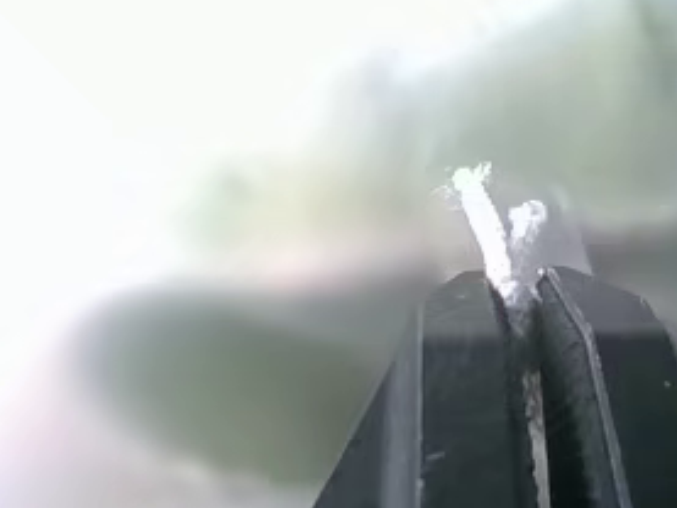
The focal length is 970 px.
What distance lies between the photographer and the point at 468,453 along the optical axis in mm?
66

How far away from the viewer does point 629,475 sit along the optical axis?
0.207 ft

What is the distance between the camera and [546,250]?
0.105 m

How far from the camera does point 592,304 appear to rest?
8.1 cm
